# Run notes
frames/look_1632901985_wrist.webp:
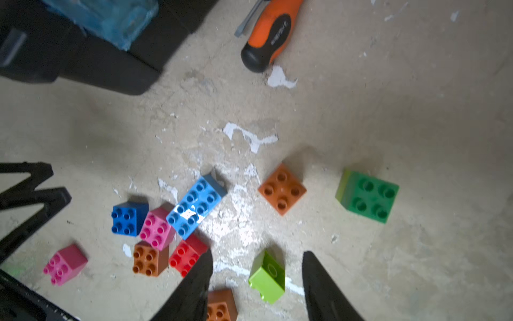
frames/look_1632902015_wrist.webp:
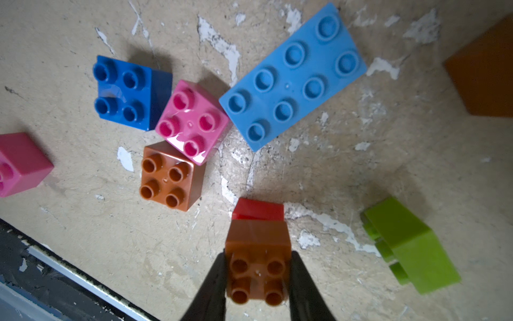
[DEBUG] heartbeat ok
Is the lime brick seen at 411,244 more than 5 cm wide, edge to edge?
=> no
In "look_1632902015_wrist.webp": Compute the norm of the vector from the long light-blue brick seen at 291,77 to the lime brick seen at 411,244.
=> It's about 9.2 cm.
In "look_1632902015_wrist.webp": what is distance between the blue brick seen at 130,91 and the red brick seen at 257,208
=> About 9.6 cm, straight-line.
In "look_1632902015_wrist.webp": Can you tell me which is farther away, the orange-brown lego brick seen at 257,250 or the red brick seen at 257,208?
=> My answer is the red brick.
